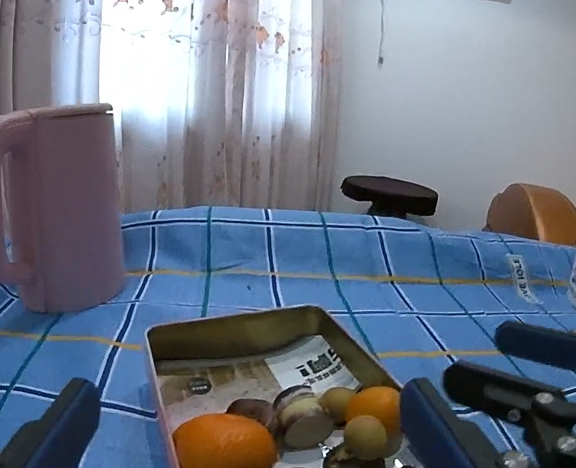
| farther from lens, the pink jug at (52,212) or the small yellow-green fruit at (365,436) | pink jug |
| distant one of the pink metal tray at (247,326), the large orange at (225,451) | pink metal tray |
| distance from camera to the surface at (302,46) (centimetres) | 206.7 |
